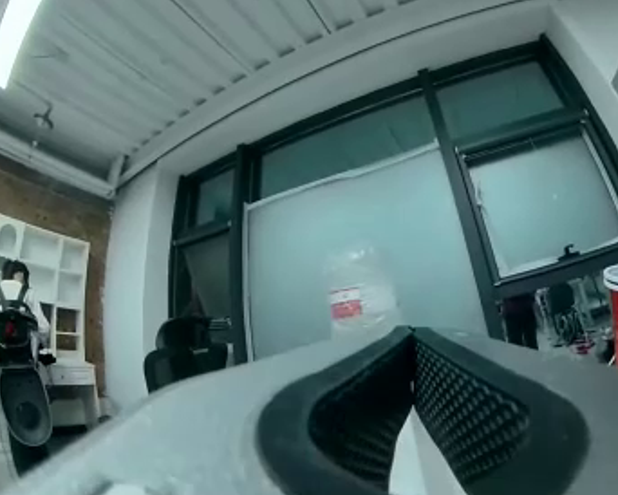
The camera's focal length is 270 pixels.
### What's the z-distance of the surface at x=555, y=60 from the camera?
0.95 m

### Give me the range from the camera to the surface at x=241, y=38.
1.61 m

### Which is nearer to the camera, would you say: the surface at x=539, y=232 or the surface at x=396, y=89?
the surface at x=539, y=232

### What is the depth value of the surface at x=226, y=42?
1.63 m

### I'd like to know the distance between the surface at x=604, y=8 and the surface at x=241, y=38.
2.39 m

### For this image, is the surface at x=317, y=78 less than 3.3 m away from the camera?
yep

